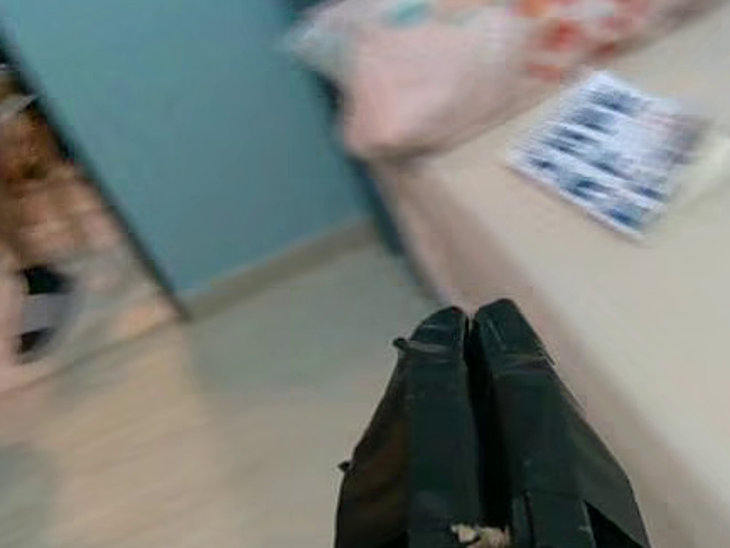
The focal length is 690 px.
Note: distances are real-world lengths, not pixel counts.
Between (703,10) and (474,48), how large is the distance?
313mm

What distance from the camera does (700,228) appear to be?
22.00 inches

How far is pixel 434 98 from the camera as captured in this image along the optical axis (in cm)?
78.5

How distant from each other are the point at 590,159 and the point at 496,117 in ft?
0.61

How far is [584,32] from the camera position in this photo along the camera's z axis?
78.6 cm

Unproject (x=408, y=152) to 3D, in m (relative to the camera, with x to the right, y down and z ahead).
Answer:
(0.052, -0.146, 0.813)

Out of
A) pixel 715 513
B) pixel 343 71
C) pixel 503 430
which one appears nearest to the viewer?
pixel 503 430

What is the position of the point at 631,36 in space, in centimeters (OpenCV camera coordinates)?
(32.4, -29.0, 80.7)

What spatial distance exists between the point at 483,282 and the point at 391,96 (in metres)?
0.26

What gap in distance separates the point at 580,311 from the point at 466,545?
0.51 meters

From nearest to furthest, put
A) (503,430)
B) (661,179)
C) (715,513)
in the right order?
(503,430) → (715,513) → (661,179)

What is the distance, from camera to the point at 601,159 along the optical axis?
0.65m

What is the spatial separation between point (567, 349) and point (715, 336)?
0.354 feet

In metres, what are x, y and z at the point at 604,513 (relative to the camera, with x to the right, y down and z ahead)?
(0.024, 0.024, 0.068)

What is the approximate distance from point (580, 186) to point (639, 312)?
0.538ft

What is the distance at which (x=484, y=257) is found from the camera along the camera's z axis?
65.9 cm

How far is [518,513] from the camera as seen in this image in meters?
0.07

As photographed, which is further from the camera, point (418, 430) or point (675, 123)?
point (675, 123)

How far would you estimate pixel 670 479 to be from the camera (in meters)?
0.42

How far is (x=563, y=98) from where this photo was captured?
0.80m

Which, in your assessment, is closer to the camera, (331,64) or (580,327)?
(580,327)

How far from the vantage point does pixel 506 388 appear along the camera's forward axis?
0.254 feet

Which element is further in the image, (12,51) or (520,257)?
(12,51)
